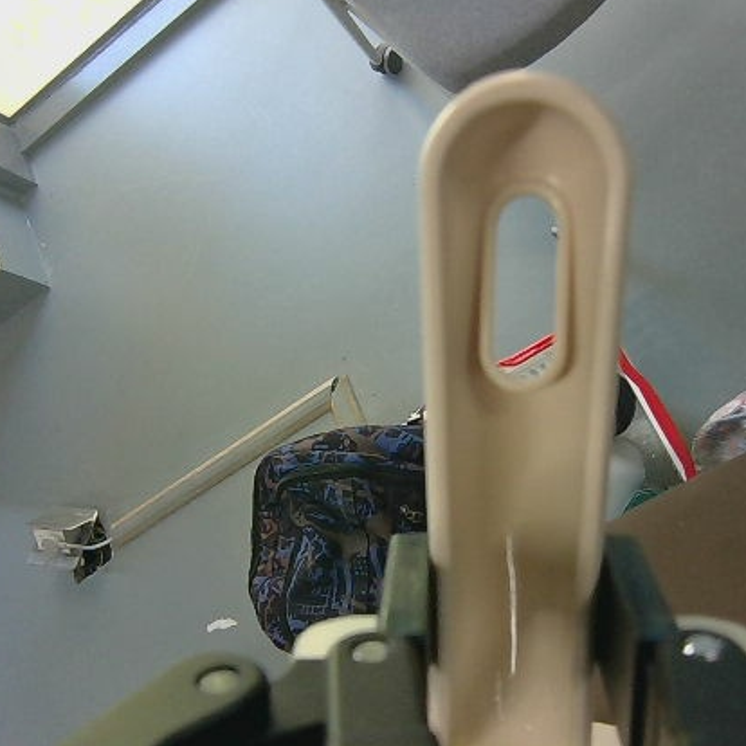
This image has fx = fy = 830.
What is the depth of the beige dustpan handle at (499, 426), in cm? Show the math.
Real size ≈ 3.0 cm
Endpoints: (429, 426), (611, 426)
Size in the image = 611 - 429 = 182 px
Distance from the camera = focal length × real size / size in the image = 830 × 3.0 / 182 = 13.7 cm
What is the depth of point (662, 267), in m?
1.301
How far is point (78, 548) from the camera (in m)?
1.735
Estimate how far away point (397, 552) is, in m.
0.145
